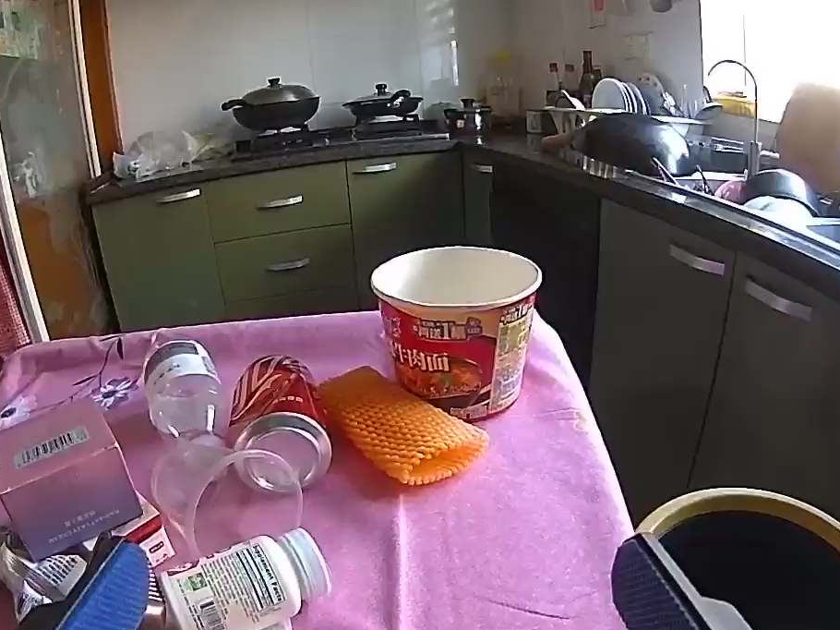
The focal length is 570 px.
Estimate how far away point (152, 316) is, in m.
1.873
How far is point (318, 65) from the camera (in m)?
2.012
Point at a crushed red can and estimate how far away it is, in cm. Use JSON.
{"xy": [282, 407], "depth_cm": 36.8}
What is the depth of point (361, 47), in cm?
200.4
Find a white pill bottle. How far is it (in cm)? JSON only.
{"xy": [245, 592], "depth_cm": 26.0}
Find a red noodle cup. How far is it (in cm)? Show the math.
Pixel: (457, 329)
Endpoints: (381, 318), (528, 342)
Span in pixels = √((528 − 381)² + (342 − 318)²) = 149 px
Physical span ≈ 11.0 cm
Depth = focal length × physical span ÷ span in pixels = 570 × 11.0 ÷ 149 = 42.1 cm
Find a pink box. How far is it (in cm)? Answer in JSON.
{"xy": [60, 481], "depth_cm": 27.6}
